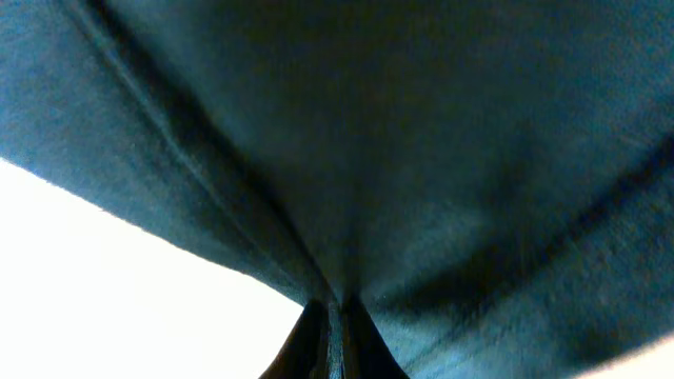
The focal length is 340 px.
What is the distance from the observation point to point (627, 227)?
8.1 centimetres

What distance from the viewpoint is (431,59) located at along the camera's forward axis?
0.220 ft

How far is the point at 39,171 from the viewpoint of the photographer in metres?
0.082

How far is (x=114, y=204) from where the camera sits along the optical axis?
8.7 cm

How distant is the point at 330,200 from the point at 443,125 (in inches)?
1.29

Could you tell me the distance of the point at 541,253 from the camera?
8.8 centimetres

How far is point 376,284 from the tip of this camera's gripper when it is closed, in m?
0.015

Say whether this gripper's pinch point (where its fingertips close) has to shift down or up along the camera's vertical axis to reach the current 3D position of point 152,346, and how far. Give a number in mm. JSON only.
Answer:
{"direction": "down", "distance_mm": 24}

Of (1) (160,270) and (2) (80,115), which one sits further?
(1) (160,270)

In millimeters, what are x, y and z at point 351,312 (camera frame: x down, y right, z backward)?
(29, 4, -79)

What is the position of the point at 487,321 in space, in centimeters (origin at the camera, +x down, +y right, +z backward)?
(3.9, 4.5, -9.9)

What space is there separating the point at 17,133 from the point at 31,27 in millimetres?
25

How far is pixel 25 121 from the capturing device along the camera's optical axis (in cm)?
7.6

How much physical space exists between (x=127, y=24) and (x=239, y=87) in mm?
25

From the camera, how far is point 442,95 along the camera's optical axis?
0.071m

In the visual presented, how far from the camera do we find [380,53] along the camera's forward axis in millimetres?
67

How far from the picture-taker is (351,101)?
7.3cm

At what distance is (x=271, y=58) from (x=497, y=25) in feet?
0.144

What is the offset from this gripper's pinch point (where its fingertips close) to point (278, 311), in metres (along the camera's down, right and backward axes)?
(0.003, -0.017, -0.009)

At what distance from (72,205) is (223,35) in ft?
0.203

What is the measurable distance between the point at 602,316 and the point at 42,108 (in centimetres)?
14.7

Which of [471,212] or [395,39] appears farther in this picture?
[471,212]

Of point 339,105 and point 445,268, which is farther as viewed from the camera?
point 445,268

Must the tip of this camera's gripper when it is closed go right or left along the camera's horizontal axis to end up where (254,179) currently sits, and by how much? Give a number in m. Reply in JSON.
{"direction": "left", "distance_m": 0.020}

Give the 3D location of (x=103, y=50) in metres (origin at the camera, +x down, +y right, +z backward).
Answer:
(-0.030, -0.049, -0.072)
